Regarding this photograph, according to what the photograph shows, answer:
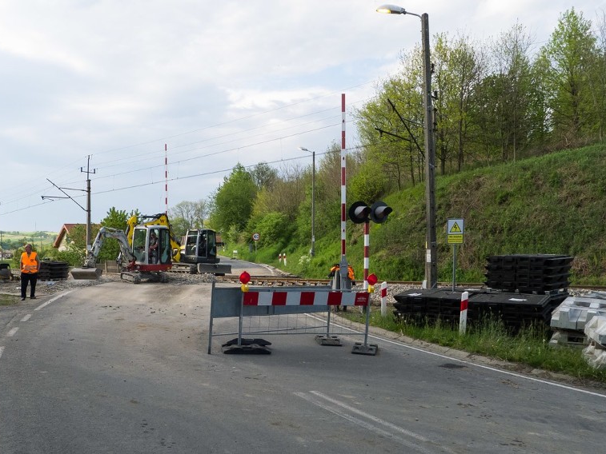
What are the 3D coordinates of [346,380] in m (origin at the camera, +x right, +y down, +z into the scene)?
(0.59, 2.11, 7.97)

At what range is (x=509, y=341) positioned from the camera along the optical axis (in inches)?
419

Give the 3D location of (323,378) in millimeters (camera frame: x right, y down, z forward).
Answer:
(288, 2103, 8076)

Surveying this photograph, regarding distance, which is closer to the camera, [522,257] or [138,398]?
[138,398]

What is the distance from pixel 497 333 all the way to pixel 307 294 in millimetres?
3889

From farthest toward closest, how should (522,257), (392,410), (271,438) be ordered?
1. (522,257)
2. (392,410)
3. (271,438)

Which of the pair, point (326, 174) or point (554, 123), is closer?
point (554, 123)

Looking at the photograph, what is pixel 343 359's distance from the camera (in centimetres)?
960

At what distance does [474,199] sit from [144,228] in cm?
1836

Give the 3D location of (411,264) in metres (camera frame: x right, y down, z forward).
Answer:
(5.83, 2.04, 31.17)

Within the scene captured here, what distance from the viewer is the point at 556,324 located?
1020 cm

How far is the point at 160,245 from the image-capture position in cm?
2756

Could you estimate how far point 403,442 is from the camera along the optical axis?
536 cm

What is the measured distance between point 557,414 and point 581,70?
3507 centimetres

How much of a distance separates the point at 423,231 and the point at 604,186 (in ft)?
32.0

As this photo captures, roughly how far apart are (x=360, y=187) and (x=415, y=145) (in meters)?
7.12

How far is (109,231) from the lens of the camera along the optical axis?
29213 mm

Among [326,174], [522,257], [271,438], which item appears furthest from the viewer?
[326,174]

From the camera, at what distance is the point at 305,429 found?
564cm

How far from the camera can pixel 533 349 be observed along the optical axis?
995 centimetres

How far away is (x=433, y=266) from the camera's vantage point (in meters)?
16.6

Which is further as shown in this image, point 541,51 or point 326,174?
point 326,174

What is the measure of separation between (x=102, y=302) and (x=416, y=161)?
27872 millimetres
